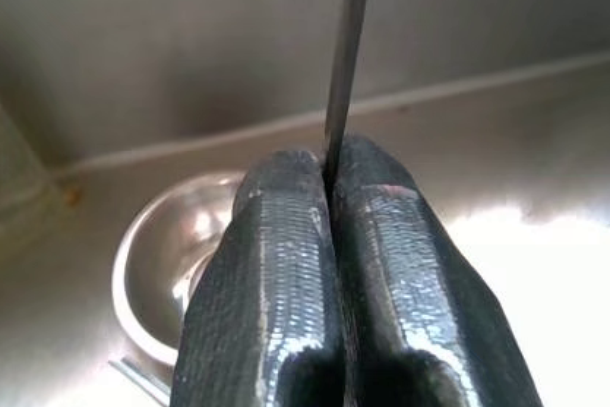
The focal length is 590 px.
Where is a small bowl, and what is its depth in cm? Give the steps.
Location: (170, 243)
Opposite edges: (133, 341), (196, 177)
Apparent size = √((196 − 133)² + (341 − 177)²) = 176 px
True size ≈ 9.9 cm
Depth = focal length × true size / apparent size = 590 × 9.9 / 176 = 33.2 cm
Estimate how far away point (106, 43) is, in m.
0.353
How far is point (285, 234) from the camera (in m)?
0.067
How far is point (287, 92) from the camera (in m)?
0.399
